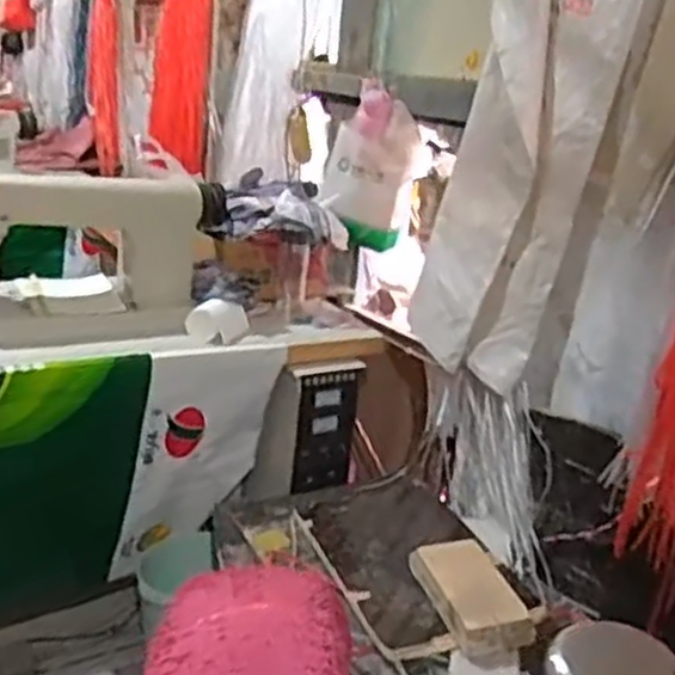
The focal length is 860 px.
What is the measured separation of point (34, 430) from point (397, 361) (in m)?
0.79

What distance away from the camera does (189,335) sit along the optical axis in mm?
1590

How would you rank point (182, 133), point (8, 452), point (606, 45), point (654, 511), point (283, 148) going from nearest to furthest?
point (654, 511), point (606, 45), point (8, 452), point (283, 148), point (182, 133)

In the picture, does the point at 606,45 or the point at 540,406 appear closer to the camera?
the point at 606,45

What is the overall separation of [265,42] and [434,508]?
1338 millimetres

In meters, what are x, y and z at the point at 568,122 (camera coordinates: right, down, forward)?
(0.380, -0.355, 1.368)

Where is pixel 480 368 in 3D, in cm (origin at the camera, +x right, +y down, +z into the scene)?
(26.3, 5.6, 157.0)

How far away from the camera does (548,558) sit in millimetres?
1496

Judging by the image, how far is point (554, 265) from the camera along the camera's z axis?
1.45m

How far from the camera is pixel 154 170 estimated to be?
2.17 m

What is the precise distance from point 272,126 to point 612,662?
2.10 m

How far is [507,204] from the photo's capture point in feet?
4.99

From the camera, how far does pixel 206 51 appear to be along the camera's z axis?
2535mm

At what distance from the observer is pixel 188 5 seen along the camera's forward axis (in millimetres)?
2509

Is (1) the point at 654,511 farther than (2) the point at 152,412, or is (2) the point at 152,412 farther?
(2) the point at 152,412

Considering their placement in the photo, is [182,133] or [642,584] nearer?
[642,584]

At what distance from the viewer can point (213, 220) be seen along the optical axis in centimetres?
172.7

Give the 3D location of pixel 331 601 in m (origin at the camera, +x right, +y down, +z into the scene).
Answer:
(-0.005, 0.351, 1.196)

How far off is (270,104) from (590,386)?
125.6 cm

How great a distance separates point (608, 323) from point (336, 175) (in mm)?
848

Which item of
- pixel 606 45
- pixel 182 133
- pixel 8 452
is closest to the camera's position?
pixel 606 45

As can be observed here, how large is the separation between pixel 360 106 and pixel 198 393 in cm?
76.2

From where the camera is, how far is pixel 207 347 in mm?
1598
